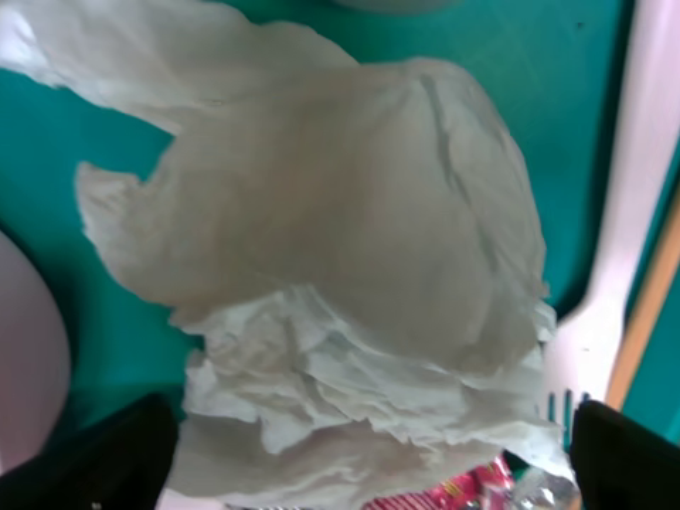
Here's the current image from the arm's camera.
Left or right of the gripper: the teal tray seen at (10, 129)?
Answer: left
Up or down, and how much, to bring the fingers in line with the teal tray in the wrist camera picture, in inches?
Answer: up 1.9
Camera-to-teal tray range, in inches? Digits only.
Answer: 4.8
